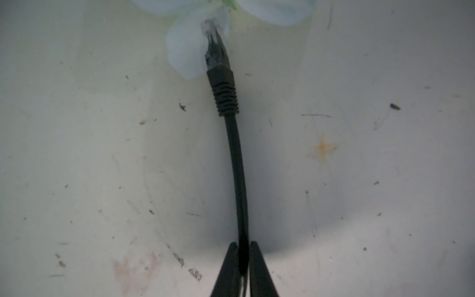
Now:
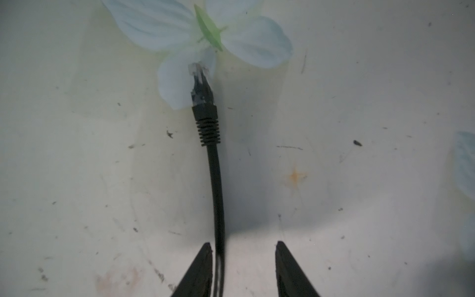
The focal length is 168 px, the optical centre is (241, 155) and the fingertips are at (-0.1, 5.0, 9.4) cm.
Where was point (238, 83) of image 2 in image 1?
[256, 44]
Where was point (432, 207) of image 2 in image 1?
out of view
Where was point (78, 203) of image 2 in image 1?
[90, 185]
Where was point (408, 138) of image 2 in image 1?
[455, 98]
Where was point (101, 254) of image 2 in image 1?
[117, 238]
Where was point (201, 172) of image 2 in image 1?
[218, 147]
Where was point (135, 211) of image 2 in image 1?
[150, 192]
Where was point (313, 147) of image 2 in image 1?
[343, 113]
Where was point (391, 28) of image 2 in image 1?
out of view
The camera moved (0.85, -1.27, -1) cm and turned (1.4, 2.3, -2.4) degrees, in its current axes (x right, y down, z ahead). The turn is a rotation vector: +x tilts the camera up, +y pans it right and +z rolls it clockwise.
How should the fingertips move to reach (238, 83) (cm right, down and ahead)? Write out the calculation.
Match in image 1: (256, 44)
Lens distortion: small
Corrected for the turn = (256, 44) rotated by (-1.4, -2.3, 2.4) degrees = (254, 51)
Disparity in y = 51 − 83 = -32 px
Pixels from centre = 51 − 155 = -104 px
Depth = (focal length × move down − pixels from centre × move ahead) ÷ disparity = (168 × (-1.27) − (-104) × (-1)) ÷ (-32) = (-213.36 − 104) ÷ (-32) = -317.36 ÷ (-32) = 9.9 cm
Right of the camera ≈ -0.2 cm
Down from the camera ≈ -4.0 cm
From the fingertips = (right, down, depth) − fingertips = (-0.2, -4.0, 9.9) − (-0.1, 5.0, 9.4) = (-0.1, -9.0, 0.5) cm
Is that point where the fingertips would close? no
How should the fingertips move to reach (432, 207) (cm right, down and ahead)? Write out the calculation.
Match in image 1: out of view, so can't triangulate
Estimated depth ≈ 11.2 cm
Right of the camera ≈ 12.8 cm
Down from the camera ≈ 3.2 cm
From the fingertips = (right, down, depth) − fingertips = (12.8, 3.2, 11.2) − (-0.1, 5.0, 9.4) = (12.9, -1.8, 1.8) cm
Is that point where the fingertips would close? no
